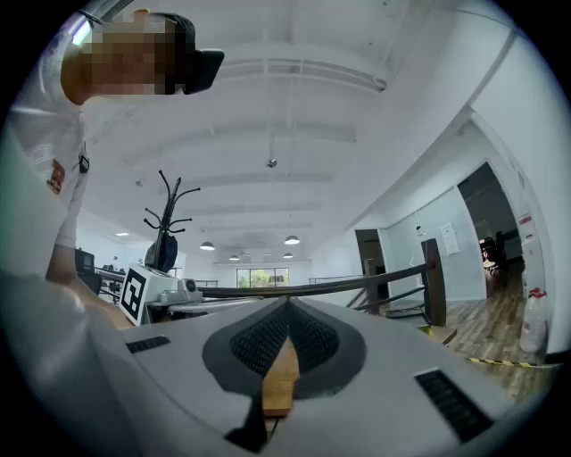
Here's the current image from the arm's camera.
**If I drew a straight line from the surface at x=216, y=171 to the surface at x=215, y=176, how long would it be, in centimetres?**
20.0

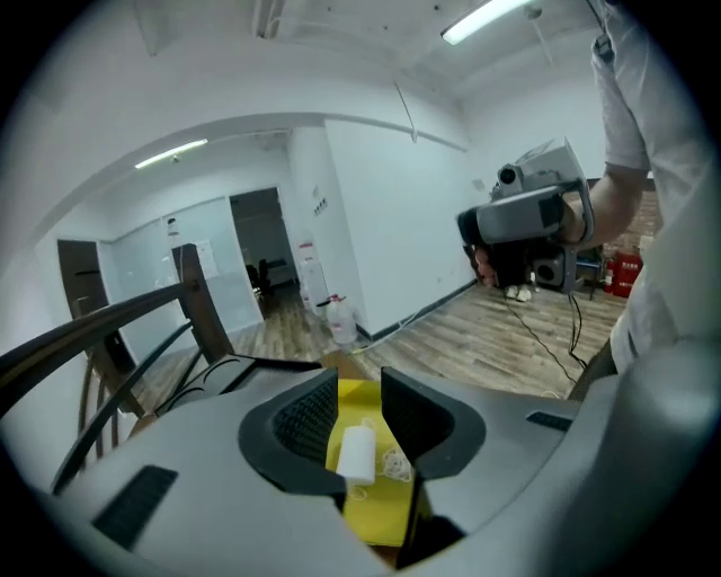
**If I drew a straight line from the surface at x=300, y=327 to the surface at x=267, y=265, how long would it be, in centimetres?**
225.0

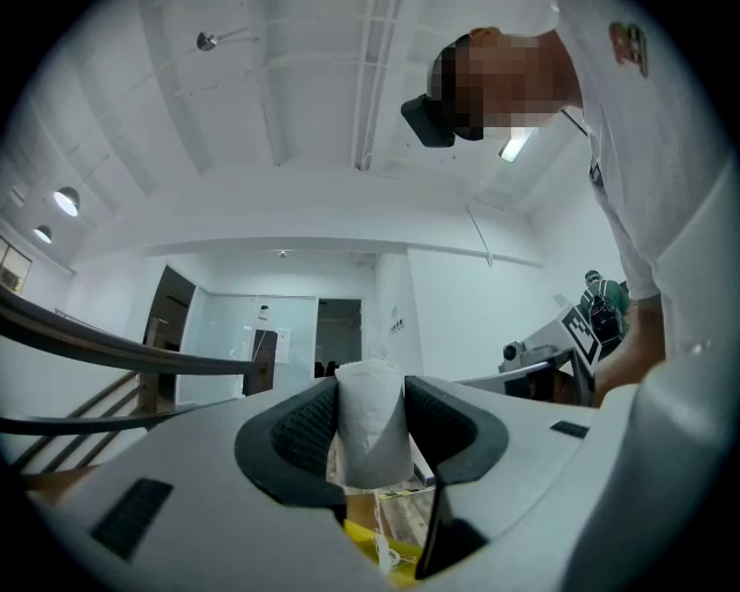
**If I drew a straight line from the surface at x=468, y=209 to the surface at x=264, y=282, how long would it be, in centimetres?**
448.1

